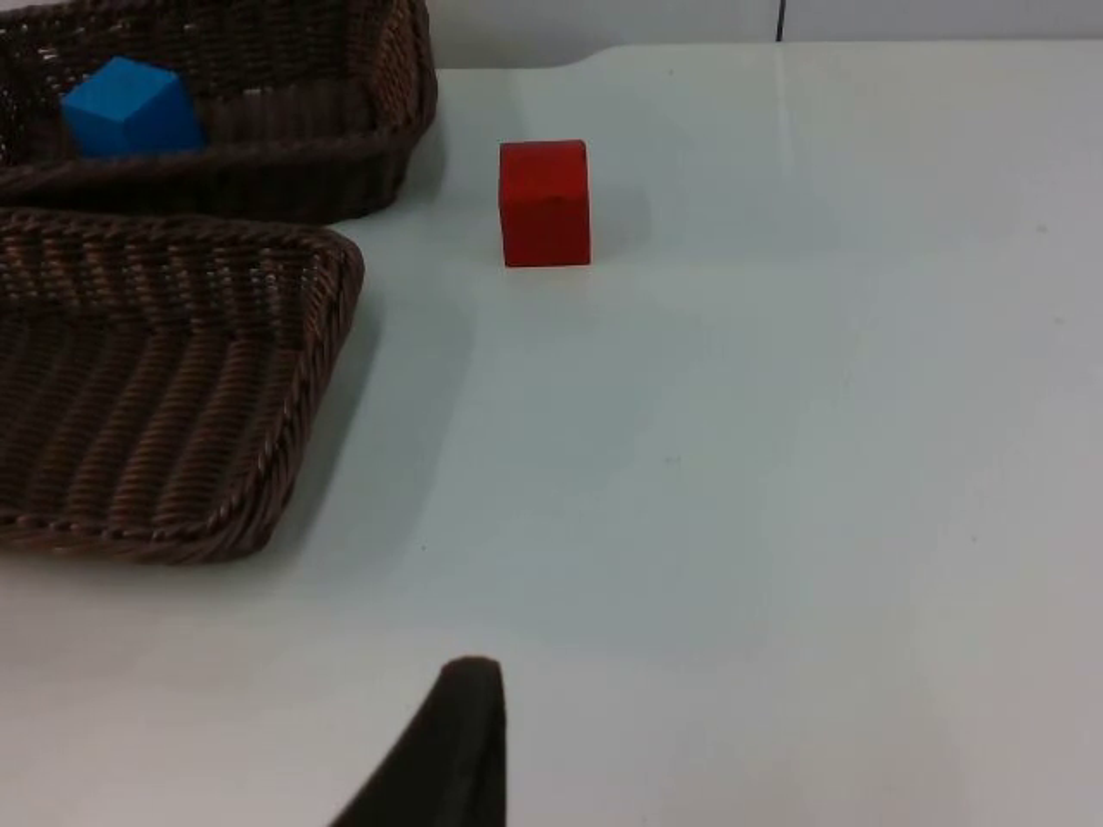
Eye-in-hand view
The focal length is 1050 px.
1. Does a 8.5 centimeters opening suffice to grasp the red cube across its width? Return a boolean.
true
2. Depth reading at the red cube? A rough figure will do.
I'd say 56 centimeters.
